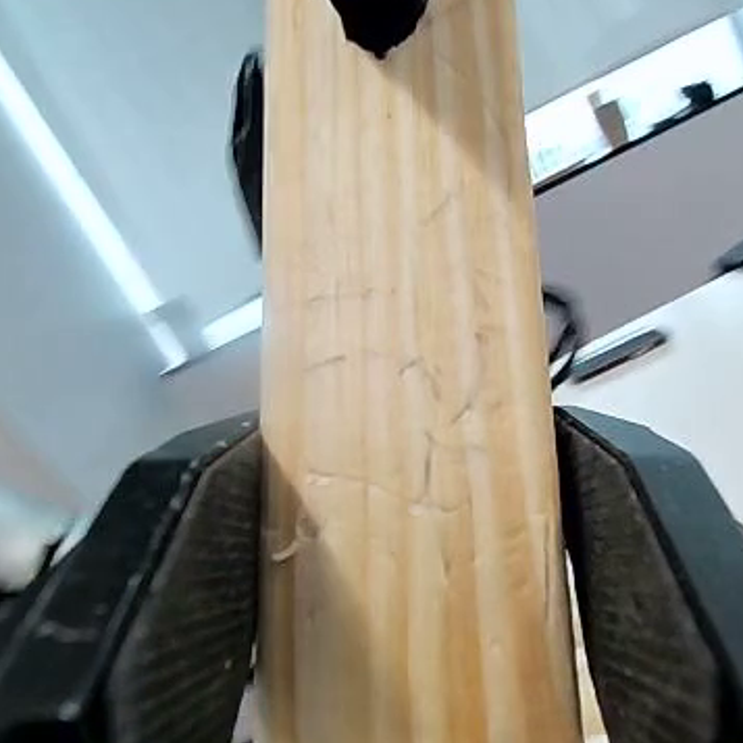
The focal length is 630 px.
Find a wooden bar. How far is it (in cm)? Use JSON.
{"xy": [417, 675], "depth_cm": 7.6}
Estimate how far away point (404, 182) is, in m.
0.091
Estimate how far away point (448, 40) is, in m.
0.094
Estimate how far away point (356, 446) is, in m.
0.083
